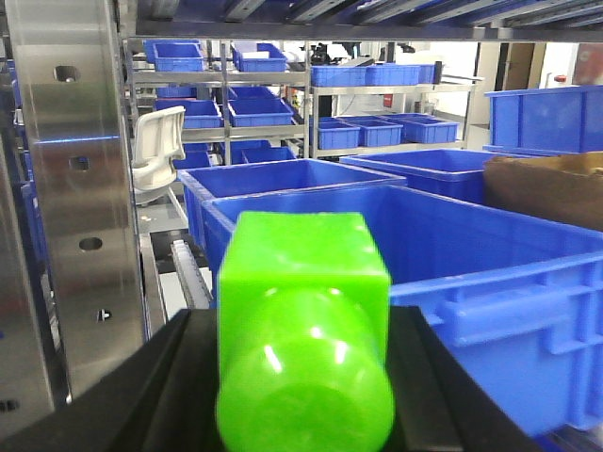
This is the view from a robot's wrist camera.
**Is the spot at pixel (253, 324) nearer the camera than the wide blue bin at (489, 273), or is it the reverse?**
The spot at pixel (253, 324).

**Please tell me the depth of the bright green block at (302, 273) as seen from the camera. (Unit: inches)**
Approx. 3.6 inches.

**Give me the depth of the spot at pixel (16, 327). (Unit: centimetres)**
Approx. 32.0 centimetres.

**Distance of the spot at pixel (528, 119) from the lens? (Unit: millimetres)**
Approx. 1218 millimetres.

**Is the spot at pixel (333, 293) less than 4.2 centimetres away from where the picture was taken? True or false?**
False.

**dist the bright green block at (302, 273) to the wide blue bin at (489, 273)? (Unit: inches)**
Approx. 11.5 inches.

